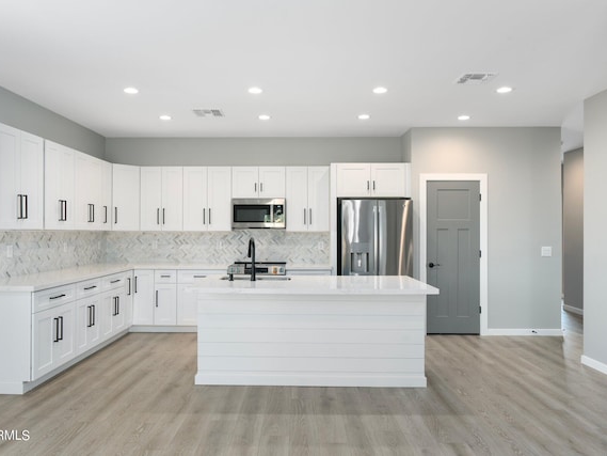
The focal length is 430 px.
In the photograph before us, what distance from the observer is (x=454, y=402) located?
3463 millimetres

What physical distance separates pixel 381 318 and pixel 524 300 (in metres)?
2.94

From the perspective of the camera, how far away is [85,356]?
455cm

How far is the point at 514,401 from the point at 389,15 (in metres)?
3.09

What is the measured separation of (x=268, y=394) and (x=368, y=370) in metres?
0.91

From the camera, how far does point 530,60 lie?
3495mm

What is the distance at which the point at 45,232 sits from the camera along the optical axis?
4797 mm

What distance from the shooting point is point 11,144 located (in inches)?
145

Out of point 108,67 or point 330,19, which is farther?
point 108,67

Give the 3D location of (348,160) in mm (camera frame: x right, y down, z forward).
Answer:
(655, -986, 6289)

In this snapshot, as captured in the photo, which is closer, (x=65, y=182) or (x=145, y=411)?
(x=145, y=411)

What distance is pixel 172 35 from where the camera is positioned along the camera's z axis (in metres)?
2.98

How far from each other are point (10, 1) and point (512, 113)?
4926mm

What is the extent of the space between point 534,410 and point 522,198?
10.5ft

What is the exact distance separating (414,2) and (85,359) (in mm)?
4506

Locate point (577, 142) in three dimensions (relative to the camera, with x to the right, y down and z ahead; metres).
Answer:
(4.35, -1.36, 6.89)

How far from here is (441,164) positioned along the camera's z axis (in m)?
5.72

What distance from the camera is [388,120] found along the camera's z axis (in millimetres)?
5321

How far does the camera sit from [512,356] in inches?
187

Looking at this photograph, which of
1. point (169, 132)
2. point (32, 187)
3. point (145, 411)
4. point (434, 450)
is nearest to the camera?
point (434, 450)

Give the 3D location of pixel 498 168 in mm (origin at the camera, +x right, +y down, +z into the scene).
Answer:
(2585, -792, 5725)

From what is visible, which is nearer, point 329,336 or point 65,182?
point 329,336

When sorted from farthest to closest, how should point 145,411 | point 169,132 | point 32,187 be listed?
point 169,132, point 32,187, point 145,411
